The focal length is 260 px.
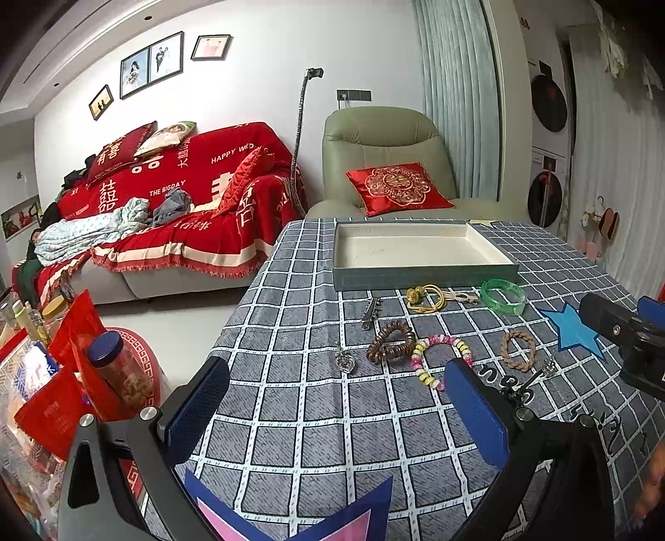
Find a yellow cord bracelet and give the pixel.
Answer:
[426,296]

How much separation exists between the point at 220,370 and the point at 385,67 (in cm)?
218.2

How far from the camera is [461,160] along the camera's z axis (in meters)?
1.30

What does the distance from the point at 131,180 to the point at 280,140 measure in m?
1.17

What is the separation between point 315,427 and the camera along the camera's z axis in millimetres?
184

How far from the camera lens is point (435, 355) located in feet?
0.78

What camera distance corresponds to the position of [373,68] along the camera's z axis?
141.0 centimetres

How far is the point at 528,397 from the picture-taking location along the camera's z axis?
6.80 inches

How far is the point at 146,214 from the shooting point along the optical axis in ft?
4.10

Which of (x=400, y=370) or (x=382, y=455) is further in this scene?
(x=400, y=370)

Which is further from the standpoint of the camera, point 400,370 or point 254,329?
point 254,329

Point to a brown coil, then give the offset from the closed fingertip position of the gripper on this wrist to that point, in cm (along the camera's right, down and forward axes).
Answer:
[391, 342], offset (5.9, 2.6, 13.2)

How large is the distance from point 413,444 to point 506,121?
1.58 metres

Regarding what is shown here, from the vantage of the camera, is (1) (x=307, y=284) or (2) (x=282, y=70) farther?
(2) (x=282, y=70)

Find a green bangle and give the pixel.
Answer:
(502, 294)

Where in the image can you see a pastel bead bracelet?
(441, 359)

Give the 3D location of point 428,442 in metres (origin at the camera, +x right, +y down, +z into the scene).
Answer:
(0.071, 0.120, 0.159)

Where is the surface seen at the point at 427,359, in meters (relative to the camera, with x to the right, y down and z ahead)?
(0.090, 0.074, 0.235)

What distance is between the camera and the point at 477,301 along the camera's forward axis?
0.31 metres

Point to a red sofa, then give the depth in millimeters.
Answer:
[187, 239], 1017 millimeters

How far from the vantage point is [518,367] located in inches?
7.95

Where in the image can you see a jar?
[112,366]

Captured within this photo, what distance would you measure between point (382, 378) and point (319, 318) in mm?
115
